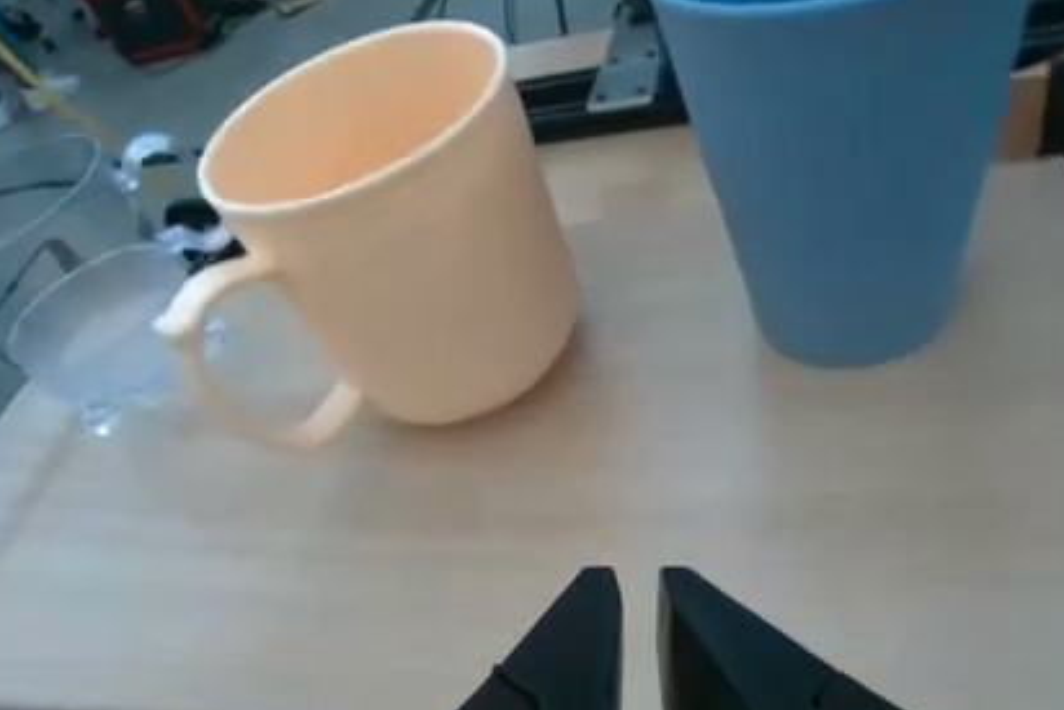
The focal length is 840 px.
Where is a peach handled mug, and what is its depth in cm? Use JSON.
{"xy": [375, 187], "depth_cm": 18.7}
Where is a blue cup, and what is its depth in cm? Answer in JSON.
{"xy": [845, 83], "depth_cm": 15.8}
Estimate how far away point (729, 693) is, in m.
0.074
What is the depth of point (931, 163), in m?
0.175
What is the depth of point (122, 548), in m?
0.269
